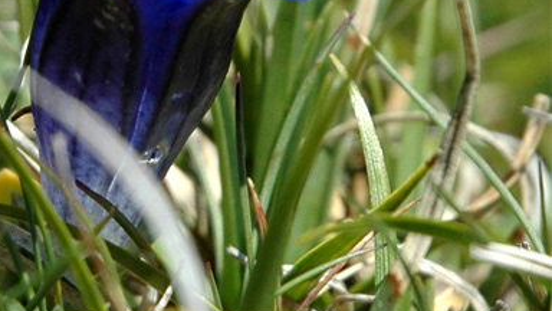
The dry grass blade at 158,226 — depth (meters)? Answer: 0.183 metres.
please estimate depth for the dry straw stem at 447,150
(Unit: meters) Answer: 0.204 metres.
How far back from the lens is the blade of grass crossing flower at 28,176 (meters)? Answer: 0.194 metres.
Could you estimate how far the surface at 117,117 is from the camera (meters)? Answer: 0.208 metres.
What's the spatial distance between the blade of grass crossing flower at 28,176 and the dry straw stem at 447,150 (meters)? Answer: 0.047 metres.
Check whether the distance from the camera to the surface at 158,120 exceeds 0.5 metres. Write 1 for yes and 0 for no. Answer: 0
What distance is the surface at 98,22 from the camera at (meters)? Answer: 0.204 metres.
